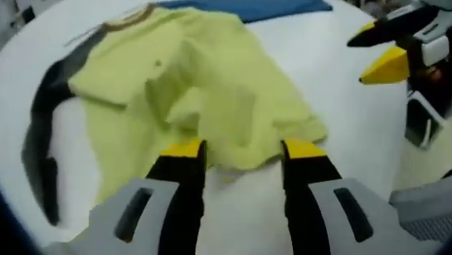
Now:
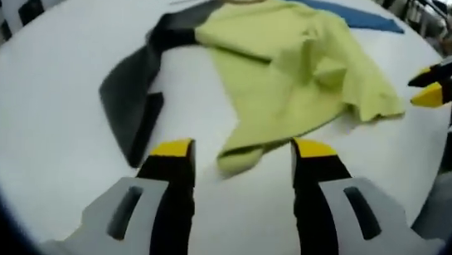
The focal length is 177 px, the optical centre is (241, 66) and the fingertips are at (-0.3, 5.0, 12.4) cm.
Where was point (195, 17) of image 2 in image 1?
[76, 61]
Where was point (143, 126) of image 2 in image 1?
[45, 193]
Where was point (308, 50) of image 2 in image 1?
[152, 90]
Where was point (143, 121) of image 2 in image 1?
[43, 189]
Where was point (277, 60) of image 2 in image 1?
[130, 104]
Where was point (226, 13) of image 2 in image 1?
[104, 47]
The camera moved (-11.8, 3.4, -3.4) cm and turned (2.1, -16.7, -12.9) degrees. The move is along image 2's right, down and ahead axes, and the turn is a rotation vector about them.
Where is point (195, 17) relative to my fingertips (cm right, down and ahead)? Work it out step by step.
In image 1: (76, 61)
Lens distortion: too large to triangulate
Estimated depth ≈ 30.4 cm
Right of the camera ≈ -8.3 cm
Down from the camera ≈ -8.8 cm
From the fingertips = (right, down, depth) − fingertips = (-8.3, -8.8, 30.4) − (-0.3, 5.0, 12.4) = (-8.0, -13.8, 18.0) cm
Would closing now pinch that exact spot? no
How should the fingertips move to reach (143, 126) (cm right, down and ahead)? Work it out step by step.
In image 1: (45, 193)
Lens distortion: too large to triangulate
Estimated depth ≈ 14.5 cm
Right of the camera ≈ -9.5 cm
Down from the camera ≈ 5.8 cm
From the fingertips = (right, down, depth) − fingertips = (-9.5, 5.8, 14.5) − (-0.3, 5.0, 12.4) = (-9.2, 0.8, 2.1) cm
Would closing now pinch that exact spot? no
